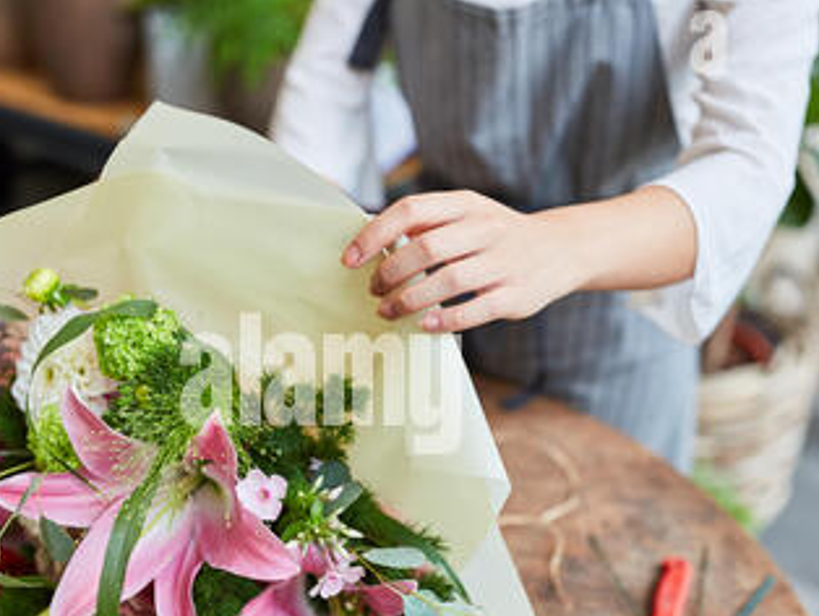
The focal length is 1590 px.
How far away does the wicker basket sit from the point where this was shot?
1981 mm
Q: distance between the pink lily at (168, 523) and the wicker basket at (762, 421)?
1260 mm
